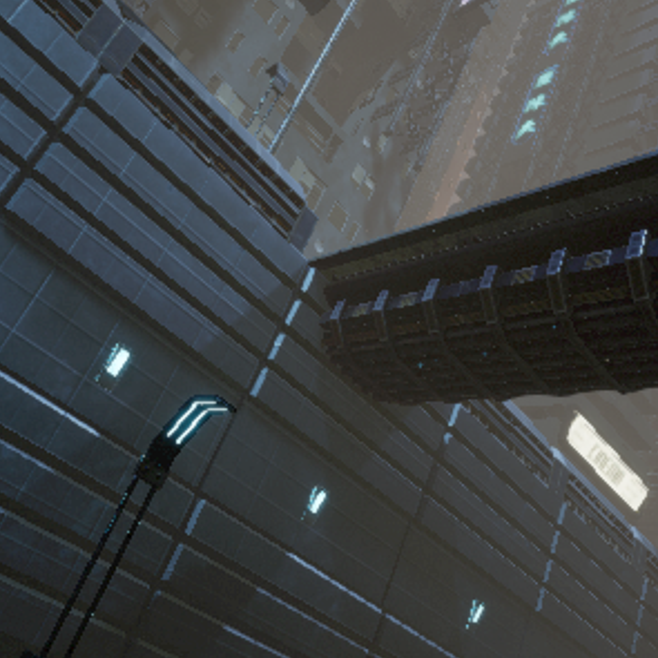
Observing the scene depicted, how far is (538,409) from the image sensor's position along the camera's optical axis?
46.7 meters

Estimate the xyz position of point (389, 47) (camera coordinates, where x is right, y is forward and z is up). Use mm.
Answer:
(3585, 44695, 16995)

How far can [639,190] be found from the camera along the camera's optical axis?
38.9 feet

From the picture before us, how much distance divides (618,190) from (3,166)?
405 inches

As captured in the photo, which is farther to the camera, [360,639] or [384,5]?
[384,5]

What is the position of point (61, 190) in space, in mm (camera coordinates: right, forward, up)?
(-4835, 12791, 2462)

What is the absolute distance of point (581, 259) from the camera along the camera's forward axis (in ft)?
39.2

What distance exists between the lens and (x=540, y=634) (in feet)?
69.7

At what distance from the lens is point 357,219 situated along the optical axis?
127 ft

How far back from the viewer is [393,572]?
57.4ft

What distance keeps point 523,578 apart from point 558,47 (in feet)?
194

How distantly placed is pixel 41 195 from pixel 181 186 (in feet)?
9.82

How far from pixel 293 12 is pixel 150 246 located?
2776cm

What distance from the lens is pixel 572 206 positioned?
41.4 feet

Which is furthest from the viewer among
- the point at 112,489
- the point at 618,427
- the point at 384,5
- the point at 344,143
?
the point at 618,427

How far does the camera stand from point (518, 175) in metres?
63.8

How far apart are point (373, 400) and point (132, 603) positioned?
7490 millimetres

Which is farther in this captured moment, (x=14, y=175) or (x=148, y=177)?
(x=148, y=177)

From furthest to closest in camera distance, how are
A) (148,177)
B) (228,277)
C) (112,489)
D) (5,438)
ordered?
(228,277)
(148,177)
(112,489)
(5,438)

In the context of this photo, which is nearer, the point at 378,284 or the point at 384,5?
the point at 378,284

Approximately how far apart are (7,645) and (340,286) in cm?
972

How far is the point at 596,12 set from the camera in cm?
7025

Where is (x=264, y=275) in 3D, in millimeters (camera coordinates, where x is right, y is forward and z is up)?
(-1438, 15659, 1135)
